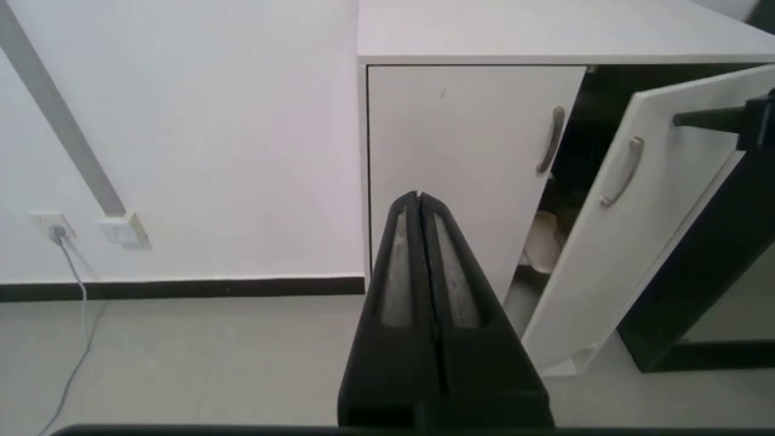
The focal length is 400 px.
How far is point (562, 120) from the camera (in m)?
0.531
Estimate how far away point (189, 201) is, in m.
0.993
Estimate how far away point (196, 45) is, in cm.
74.7
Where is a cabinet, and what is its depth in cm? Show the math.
Position in the image: (471, 170)
Edges: (363, 187), (707, 187)
Span in the image = 707 - 363 = 344 px
Actual span ≈ 55.7 cm
Distance from the camera = focal length · actual span / span in the image = 400 · 55.7 / 344 = 64.8 cm
